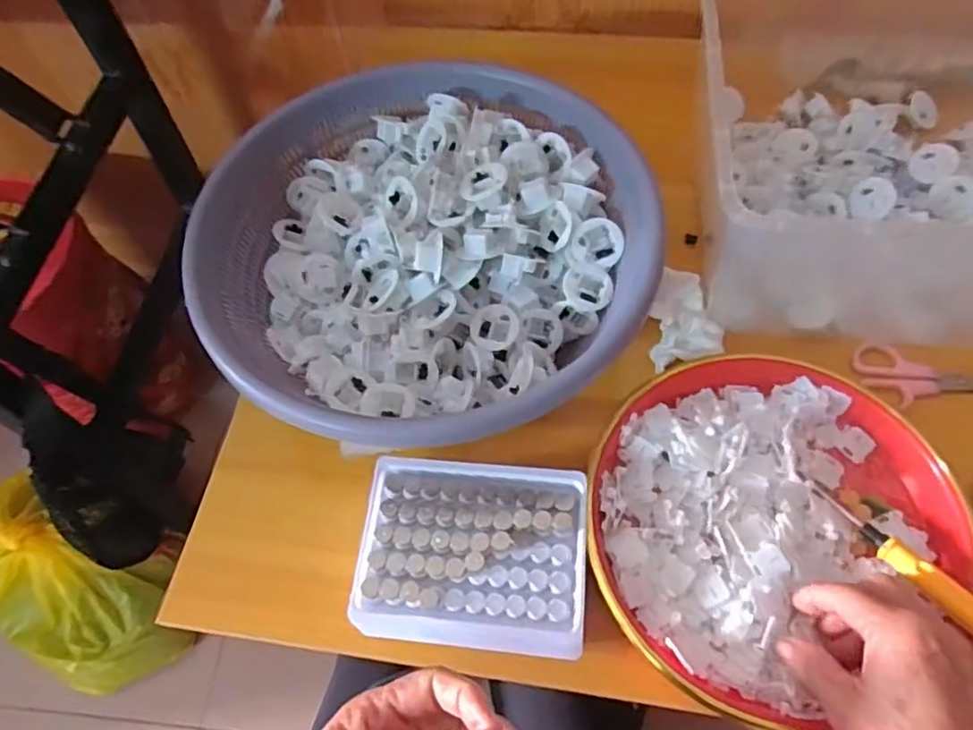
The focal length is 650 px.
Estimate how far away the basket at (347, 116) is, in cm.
44.2
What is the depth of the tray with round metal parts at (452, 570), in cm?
38.6
